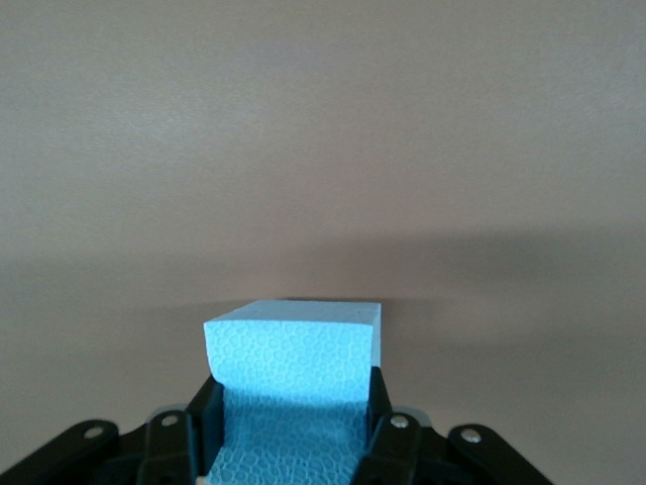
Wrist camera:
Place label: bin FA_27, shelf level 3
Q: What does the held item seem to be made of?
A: It seems to be made of foam.
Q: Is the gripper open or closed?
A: The gripper is partly open, with its fingers closed around an object.
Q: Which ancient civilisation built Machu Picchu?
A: The Inca
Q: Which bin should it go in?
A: It should go in bin FA_27.
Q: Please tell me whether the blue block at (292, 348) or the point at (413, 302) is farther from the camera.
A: point at (413, 302)
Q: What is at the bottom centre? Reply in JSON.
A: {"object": "light blue foam block"}
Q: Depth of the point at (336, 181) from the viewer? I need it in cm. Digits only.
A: 20.1
